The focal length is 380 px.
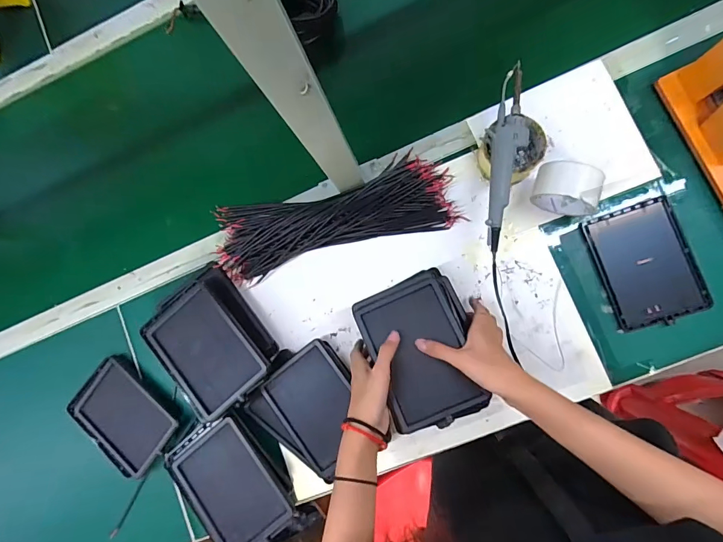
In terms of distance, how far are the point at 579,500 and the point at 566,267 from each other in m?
0.302

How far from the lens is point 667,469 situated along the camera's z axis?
0.310 m

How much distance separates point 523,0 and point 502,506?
76.0 centimetres

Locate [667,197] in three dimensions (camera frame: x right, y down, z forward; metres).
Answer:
(0.427, -0.102, 0.530)

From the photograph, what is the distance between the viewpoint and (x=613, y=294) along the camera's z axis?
20.95 inches

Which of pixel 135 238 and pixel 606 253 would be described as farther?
pixel 135 238

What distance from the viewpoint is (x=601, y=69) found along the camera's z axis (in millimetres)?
557

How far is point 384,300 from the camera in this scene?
1.642 ft

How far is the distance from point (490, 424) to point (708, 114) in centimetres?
51.7

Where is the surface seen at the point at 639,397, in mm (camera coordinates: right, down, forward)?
(791, 359, 1082)

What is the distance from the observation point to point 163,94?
3.623 feet

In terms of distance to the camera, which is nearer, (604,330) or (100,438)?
(604,330)

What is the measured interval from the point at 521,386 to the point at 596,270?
0.245 metres

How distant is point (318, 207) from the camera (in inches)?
21.77

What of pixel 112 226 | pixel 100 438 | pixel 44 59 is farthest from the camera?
pixel 112 226

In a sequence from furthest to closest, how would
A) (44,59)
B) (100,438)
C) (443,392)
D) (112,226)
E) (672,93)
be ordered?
(112,226) > (44,59) > (100,438) > (672,93) > (443,392)

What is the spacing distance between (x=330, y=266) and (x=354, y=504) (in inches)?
15.91

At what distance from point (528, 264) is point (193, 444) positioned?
1.860ft

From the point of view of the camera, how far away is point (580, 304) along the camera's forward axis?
542mm

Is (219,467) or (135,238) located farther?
(135,238)

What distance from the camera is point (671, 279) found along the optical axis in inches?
20.56

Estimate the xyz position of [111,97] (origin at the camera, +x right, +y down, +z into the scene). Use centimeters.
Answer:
(-67.6, -46.8, 102.8)

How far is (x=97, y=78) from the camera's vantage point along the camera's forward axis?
983 millimetres
